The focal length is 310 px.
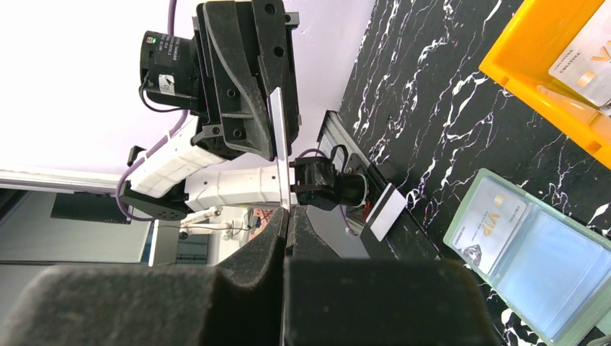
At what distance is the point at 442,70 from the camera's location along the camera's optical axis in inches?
17.40

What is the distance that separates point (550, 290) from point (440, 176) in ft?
0.605

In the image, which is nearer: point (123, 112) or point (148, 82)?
point (148, 82)

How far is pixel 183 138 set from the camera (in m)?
0.404

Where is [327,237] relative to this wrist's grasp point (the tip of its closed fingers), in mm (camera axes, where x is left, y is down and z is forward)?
(-60, 130, 606)

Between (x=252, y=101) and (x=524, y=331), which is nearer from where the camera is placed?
(x=252, y=101)

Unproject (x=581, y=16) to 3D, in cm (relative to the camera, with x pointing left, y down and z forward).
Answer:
(-22.4, -13.0, 25.2)

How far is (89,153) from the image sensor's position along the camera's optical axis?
2.439 feet

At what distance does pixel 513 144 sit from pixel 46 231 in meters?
3.860

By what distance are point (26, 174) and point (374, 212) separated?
0.788 m

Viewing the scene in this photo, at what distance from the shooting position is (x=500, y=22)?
357mm

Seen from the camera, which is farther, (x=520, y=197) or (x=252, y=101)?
(x=520, y=197)

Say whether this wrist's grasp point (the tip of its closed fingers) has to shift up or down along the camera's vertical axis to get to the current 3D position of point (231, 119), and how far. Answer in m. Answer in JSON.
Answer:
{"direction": "up", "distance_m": 0.060}

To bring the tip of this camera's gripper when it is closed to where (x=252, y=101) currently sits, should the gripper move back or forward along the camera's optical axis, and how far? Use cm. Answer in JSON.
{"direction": "forward", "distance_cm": 4.4}

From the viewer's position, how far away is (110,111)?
2.296 ft

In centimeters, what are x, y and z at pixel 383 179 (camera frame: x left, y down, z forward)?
(-13.8, 0.6, 55.6)

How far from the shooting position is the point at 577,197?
0.264 metres

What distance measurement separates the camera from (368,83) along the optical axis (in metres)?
0.647

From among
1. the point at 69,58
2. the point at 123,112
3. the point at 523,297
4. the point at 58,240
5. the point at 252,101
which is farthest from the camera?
the point at 58,240

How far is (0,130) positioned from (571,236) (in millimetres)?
989

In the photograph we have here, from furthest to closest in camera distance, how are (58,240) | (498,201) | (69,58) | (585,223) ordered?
(58,240), (69,58), (498,201), (585,223)

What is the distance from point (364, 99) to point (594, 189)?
0.455m

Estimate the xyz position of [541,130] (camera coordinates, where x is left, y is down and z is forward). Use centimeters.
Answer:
(-22.8, -4.4, 29.9)

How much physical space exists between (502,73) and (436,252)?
9.66 inches

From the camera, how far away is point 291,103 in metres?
0.246

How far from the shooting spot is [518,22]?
248 millimetres

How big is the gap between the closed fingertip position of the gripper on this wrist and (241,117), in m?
0.106
